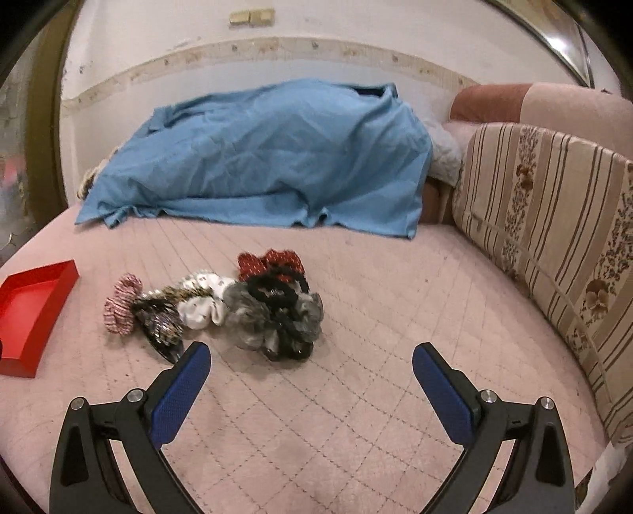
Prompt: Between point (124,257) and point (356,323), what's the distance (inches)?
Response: It's about 16.7 inches.

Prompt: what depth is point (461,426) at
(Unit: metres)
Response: 0.058 metres from the camera.

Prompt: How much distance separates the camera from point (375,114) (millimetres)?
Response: I'd say 508 millimetres.

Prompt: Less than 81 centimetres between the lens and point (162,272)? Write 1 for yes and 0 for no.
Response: 1

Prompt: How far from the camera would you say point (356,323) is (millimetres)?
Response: Roughly 288 millimetres from the viewpoint.

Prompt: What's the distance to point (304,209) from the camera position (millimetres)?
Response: Estimated at 556 millimetres.

